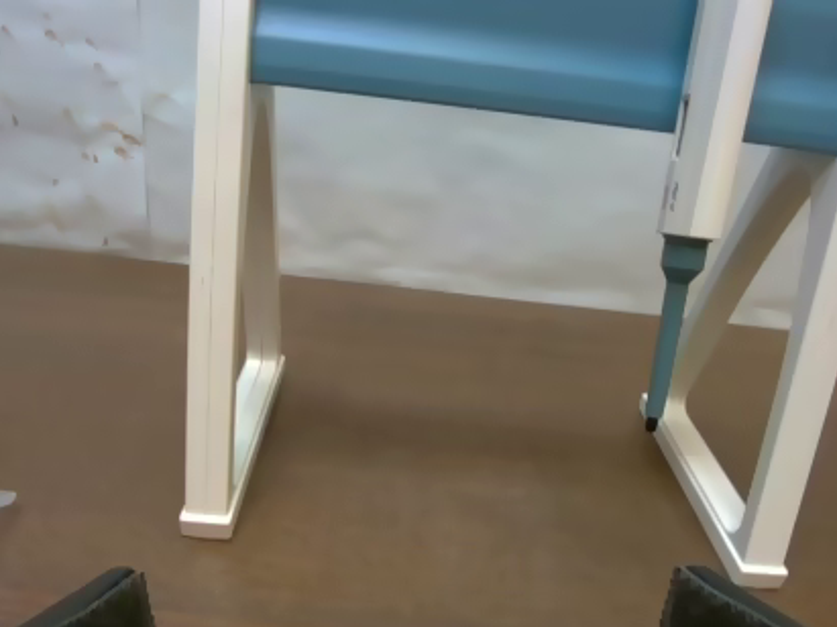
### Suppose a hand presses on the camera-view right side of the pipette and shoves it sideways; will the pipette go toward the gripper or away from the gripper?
Toward the gripper

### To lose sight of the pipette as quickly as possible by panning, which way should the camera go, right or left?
Left

